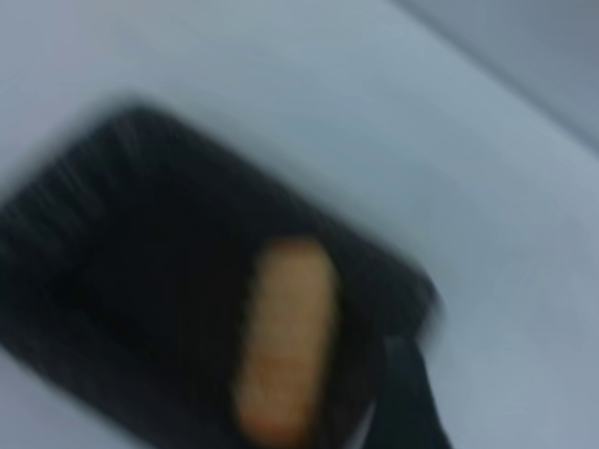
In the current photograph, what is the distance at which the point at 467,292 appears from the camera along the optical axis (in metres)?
0.500

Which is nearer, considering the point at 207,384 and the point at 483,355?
the point at 207,384

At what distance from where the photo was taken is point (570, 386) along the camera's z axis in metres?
0.478

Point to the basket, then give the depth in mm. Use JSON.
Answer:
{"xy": [118, 247], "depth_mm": 470}

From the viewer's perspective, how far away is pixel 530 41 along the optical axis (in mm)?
555

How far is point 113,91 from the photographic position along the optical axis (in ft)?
1.724

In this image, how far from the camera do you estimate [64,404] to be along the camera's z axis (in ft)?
1.433

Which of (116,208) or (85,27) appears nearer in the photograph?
(116,208)

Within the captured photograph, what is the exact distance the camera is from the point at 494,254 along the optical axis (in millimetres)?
514

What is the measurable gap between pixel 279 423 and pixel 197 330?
0.106 m

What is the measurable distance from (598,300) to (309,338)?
27.2cm

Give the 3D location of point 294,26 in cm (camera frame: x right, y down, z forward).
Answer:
(-0.5, -19.4, 58.2)

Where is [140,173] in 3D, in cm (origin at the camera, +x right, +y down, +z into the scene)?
(-13.2, -4.2, 49.0)

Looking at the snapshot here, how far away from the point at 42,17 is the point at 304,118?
256 millimetres

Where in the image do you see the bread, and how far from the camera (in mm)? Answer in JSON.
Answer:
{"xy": [286, 334], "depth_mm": 388}

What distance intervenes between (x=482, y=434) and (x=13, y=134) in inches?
17.73

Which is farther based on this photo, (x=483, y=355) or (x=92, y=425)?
(x=483, y=355)

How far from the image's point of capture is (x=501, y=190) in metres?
0.538

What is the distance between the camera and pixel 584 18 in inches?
20.13
